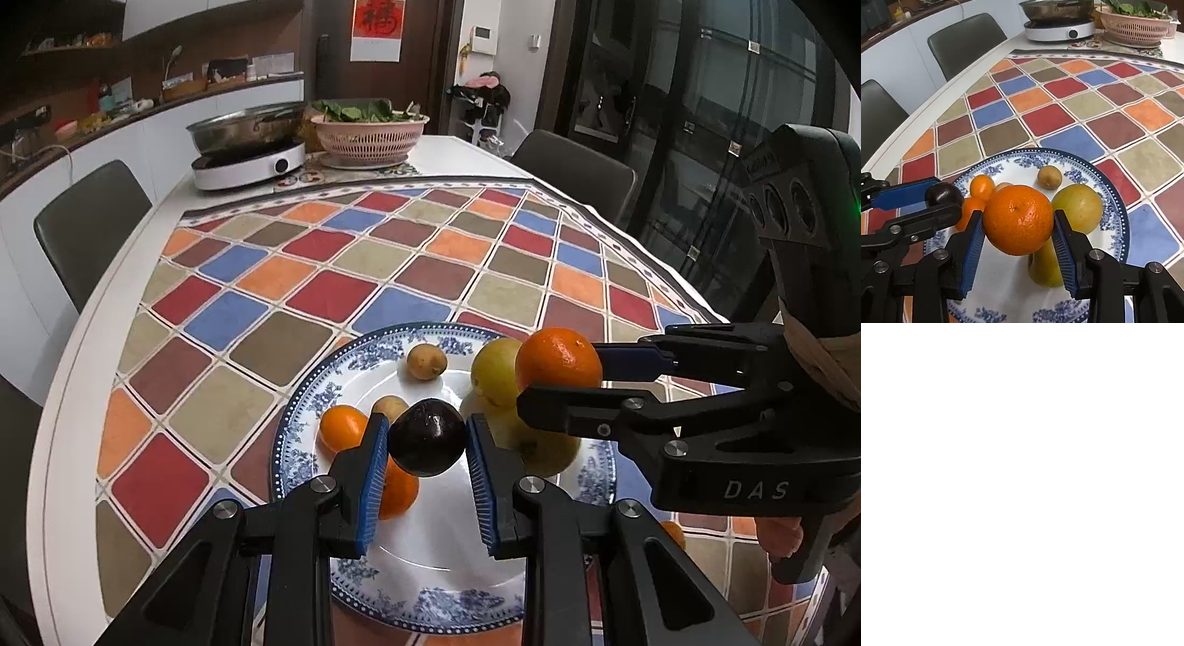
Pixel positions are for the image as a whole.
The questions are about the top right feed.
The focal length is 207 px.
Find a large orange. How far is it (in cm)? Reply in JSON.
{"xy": [1019, 219], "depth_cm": 10.0}
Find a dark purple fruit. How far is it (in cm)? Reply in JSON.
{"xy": [944, 194], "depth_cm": 13.9}
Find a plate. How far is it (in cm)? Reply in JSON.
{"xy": [1115, 197], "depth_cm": 19.1}
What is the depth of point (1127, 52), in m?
0.45
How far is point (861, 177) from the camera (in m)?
0.14
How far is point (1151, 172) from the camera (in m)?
0.21
